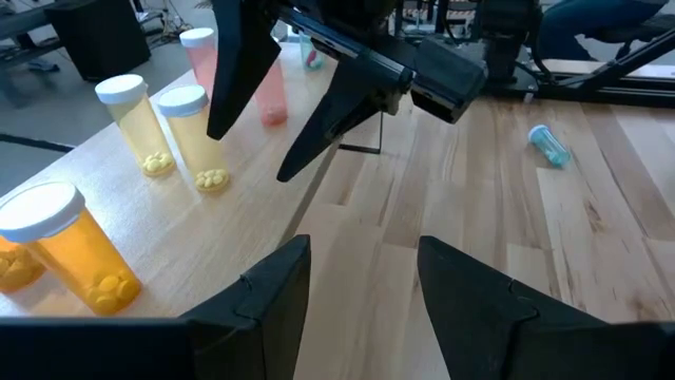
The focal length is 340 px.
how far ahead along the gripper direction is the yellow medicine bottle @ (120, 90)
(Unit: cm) around 10.3cm
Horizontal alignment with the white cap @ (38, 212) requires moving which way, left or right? left
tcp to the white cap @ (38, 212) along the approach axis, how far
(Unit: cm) around 1.3cm
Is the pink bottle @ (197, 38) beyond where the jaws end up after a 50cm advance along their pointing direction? no
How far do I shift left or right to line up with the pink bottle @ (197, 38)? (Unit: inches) left by 4.8in
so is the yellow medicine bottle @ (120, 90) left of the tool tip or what yes
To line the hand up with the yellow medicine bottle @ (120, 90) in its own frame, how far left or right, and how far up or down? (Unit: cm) left by 13.4cm / up by 4.4cm
